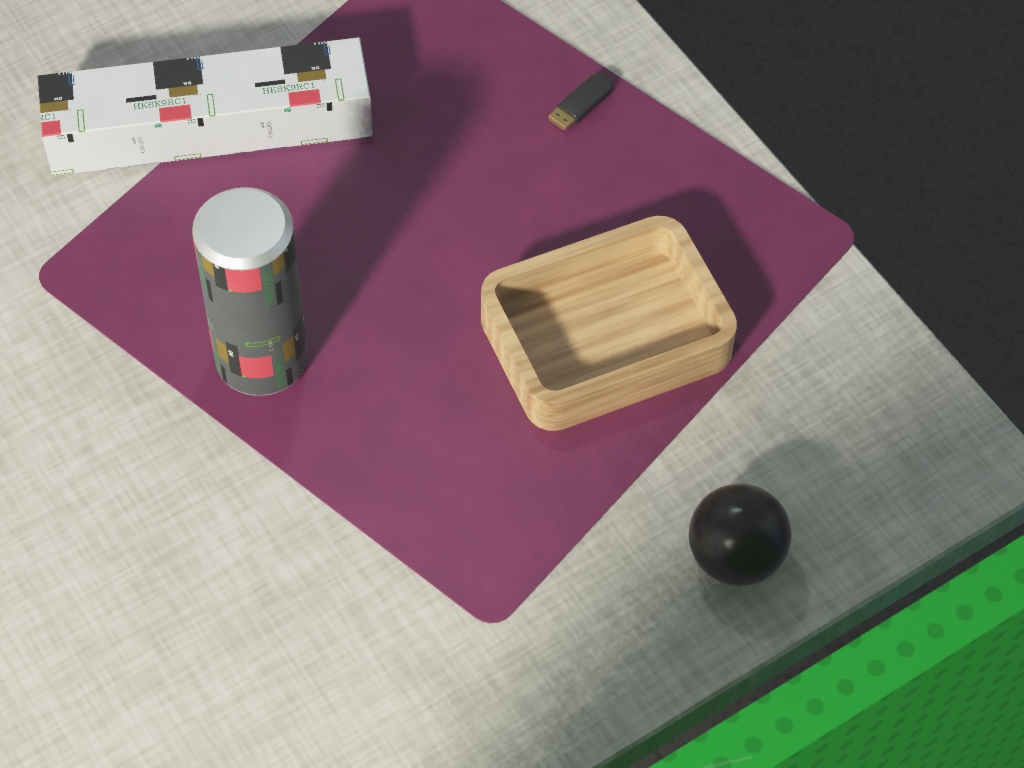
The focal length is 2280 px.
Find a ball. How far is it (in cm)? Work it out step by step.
Position in the image: (740, 534)
Edge pixels: (703, 498), (775, 570)
Apparent size = sqrt((775 - 703)^2 + (570 - 498)^2) = 102 px
Physical size ≈ 5.4 cm
Distance from the camera = focal length * physical size / apparent size = 2280 * 5.4 / 102 = 120.7 cm
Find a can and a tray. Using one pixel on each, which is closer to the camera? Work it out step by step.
Can: pixel (251, 290), depth ≈ 120.6 cm
Tray: pixel (607, 322), depth ≈ 132.7 cm
Compare the depths: 120.6 < 132.7
Closer to the camera: can
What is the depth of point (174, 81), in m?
1.369
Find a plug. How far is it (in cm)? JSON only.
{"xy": [582, 101], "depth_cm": 140.5}
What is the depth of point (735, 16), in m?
2.291
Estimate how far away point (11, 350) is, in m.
1.315
